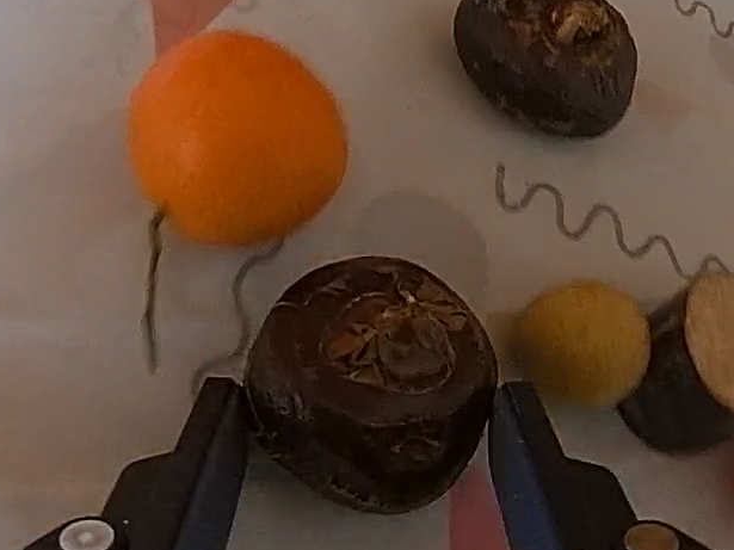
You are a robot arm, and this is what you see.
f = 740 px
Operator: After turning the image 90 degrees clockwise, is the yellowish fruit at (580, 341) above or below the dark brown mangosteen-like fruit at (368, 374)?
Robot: below
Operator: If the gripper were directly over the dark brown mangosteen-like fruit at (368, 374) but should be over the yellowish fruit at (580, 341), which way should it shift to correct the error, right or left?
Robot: right
